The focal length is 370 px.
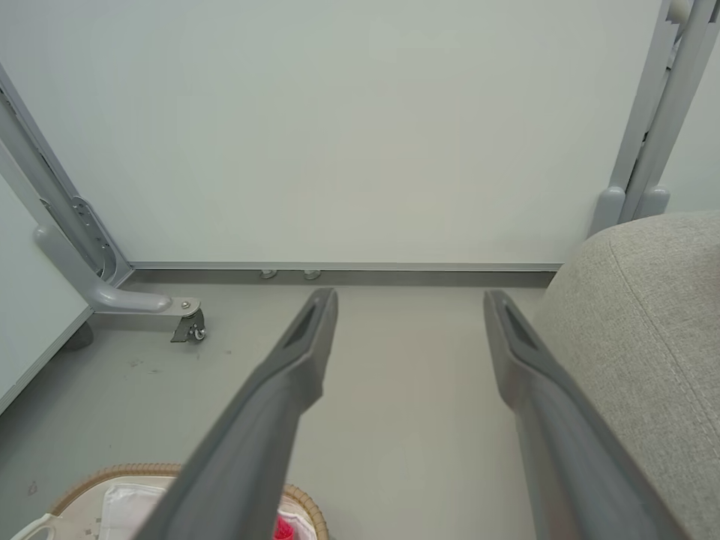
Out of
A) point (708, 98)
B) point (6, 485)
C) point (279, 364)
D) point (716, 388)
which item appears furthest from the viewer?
point (6, 485)

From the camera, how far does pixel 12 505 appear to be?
542 millimetres

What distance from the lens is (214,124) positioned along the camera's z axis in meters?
0.596

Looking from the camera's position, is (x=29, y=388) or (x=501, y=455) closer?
(x=501, y=455)

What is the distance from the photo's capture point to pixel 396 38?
1.550 ft

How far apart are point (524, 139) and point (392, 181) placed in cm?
21.1

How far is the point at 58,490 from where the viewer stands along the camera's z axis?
550 millimetres

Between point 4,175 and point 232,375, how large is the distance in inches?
18.00

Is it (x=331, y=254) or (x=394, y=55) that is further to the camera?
(x=331, y=254)

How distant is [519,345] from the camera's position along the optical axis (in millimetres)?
82

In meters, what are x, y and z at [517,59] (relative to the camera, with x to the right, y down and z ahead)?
(0.206, -0.276, 0.461)

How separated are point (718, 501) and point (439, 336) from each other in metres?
0.498

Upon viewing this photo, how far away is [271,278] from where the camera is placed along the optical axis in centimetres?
85.5

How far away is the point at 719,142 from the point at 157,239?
0.979 metres

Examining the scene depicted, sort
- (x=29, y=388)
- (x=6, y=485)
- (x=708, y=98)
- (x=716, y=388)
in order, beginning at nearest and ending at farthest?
(x=716, y=388) → (x=708, y=98) → (x=6, y=485) → (x=29, y=388)

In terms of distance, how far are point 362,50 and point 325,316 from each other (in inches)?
19.54

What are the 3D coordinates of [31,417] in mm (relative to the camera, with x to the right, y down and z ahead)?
(-557, 251, 657)

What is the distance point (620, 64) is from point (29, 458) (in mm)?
1032

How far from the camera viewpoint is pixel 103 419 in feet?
2.078

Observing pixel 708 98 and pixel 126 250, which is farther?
pixel 126 250

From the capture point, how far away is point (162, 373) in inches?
27.15

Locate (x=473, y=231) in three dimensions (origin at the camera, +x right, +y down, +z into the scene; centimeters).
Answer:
(20.1, -6.8, 63.6)

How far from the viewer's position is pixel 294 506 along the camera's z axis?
36.0 centimetres
